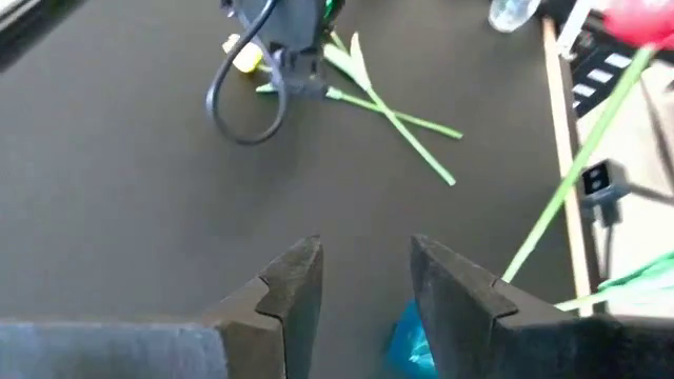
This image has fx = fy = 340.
[request] Please report the left/right offset of the green stem at (x=438, y=127) from the gripper. Answer in inches.
[reply] right 4.8
[request] how much further does the gripper need to advance to be level with the green stem at (x=438, y=127)
Answer in inches. Digits only.
[reply] 14.4
